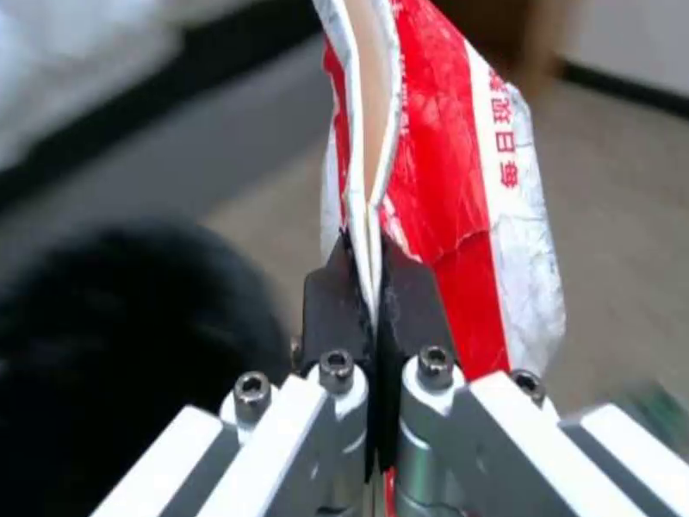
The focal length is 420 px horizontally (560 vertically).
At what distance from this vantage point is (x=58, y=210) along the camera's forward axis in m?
0.697

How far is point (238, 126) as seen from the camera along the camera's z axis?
0.896 metres

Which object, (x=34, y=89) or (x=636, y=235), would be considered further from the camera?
(x=636, y=235)

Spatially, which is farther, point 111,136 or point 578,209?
point 578,209

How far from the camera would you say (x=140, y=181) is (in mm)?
792

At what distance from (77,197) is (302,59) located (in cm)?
51.6

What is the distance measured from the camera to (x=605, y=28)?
4.039 feet

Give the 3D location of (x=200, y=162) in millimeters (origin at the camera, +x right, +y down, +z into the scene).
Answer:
(-301, -150, 862)

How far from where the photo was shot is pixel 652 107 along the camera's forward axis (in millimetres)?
1264

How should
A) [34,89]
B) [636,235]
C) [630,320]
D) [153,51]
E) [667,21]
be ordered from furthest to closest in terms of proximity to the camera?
1. [667,21]
2. [636,235]
3. [630,320]
4. [153,51]
5. [34,89]

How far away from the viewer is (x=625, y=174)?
1.094m

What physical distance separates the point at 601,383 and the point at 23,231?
988 millimetres

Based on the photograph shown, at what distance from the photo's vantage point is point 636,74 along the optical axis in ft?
4.053

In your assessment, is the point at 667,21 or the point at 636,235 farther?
the point at 667,21

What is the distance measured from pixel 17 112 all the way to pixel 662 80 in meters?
1.484

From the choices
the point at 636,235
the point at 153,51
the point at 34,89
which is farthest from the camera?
the point at 636,235

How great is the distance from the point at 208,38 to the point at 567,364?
0.769 metres

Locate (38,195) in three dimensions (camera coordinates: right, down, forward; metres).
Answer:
(-0.497, -0.077, 0.652)

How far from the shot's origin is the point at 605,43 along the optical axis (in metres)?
1.261

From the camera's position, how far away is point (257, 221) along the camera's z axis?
100.3 cm

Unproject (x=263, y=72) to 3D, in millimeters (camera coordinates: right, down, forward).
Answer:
(-175, -298, 894)

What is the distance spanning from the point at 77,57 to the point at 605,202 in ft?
3.626

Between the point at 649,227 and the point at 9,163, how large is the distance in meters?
1.217
